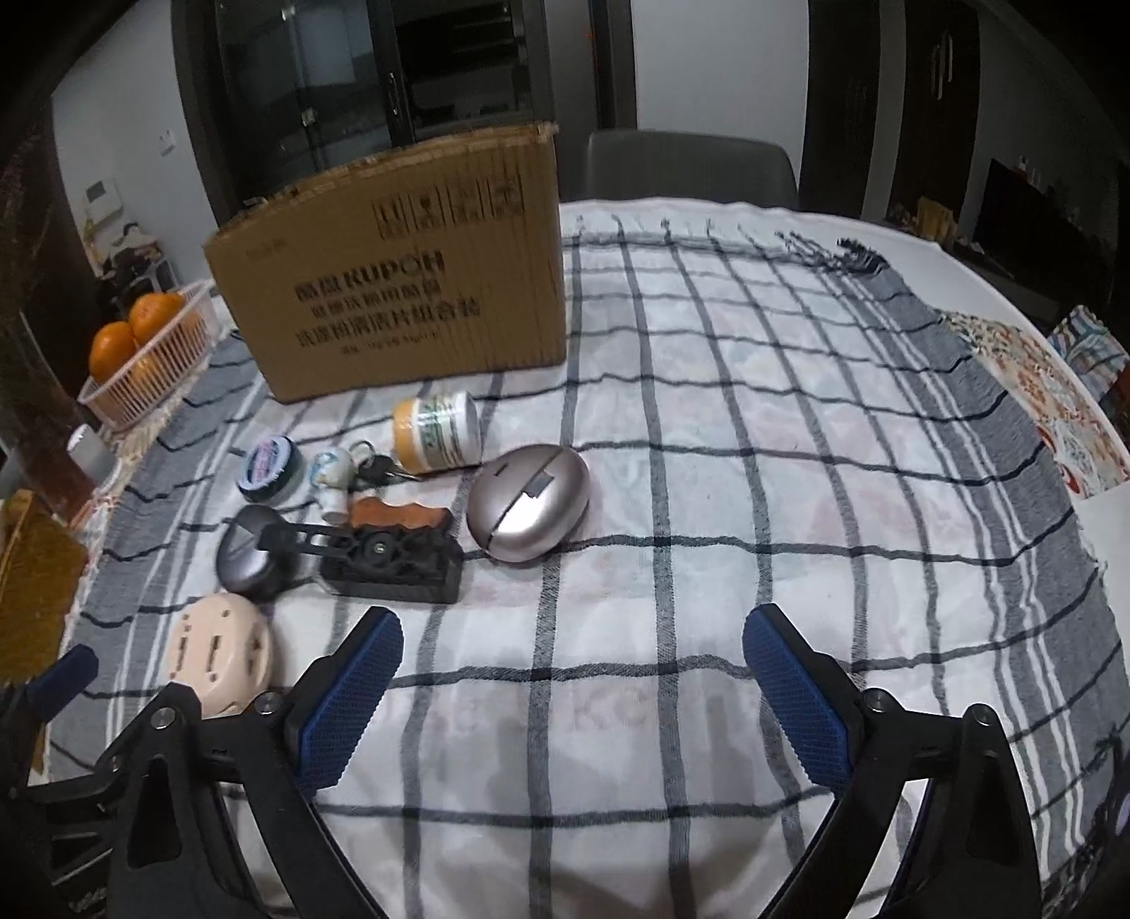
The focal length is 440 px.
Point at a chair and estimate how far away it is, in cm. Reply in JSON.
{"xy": [687, 169], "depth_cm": 53.5}
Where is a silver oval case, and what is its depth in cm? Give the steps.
Position in the image: (528, 503)
Edges: (470, 532), (588, 469)
Apparent size = sqrt((588 - 470)**2 + (532 - 469)**2) = 134 px
Physical size ~ 5.9 cm
Depth = focal length * physical size / apparent size = 440 * 5.9 / 134 = 19.4 cm
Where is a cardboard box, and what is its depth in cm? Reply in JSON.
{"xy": [401, 283], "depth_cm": 21.7}
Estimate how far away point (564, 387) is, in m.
0.265
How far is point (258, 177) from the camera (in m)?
0.999
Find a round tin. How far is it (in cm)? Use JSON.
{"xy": [273, 465], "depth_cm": 22.3}
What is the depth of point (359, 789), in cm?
13.0
